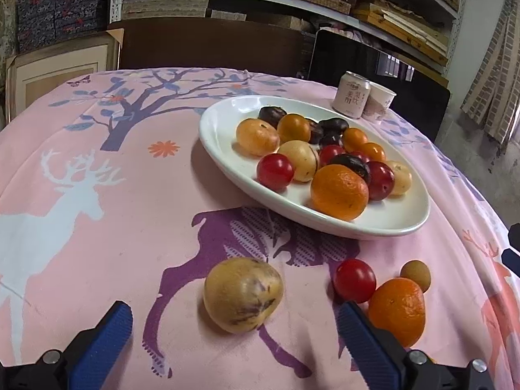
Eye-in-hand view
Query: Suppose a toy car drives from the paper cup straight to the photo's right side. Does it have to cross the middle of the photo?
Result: no
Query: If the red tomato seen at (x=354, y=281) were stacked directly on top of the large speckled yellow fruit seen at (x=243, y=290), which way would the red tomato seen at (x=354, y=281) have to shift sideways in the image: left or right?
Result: left
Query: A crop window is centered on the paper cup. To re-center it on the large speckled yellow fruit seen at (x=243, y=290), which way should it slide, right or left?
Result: left
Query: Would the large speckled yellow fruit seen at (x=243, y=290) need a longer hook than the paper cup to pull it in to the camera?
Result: no
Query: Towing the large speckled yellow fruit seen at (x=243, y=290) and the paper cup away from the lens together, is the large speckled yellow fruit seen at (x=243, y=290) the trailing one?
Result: yes
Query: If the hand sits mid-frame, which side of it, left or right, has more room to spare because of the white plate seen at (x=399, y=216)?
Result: left
